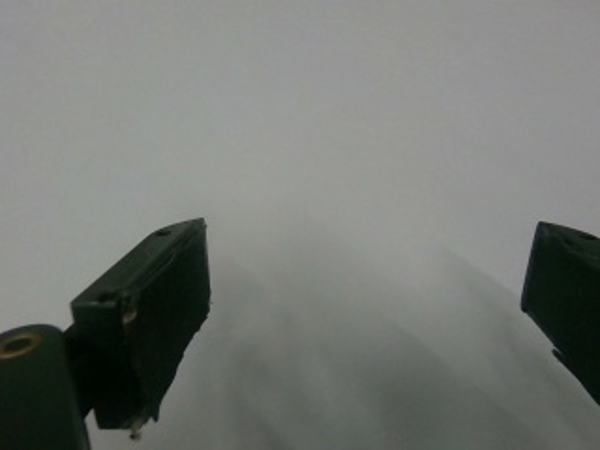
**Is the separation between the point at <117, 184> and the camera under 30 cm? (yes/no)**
Yes.

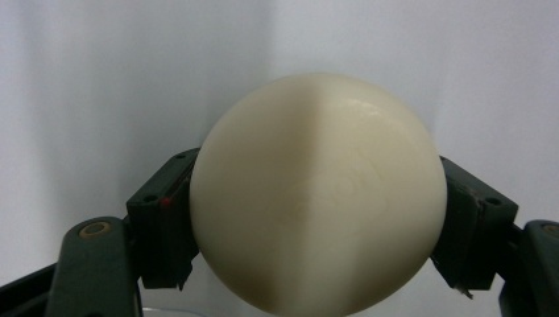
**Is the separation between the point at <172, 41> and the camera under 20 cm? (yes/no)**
Yes.

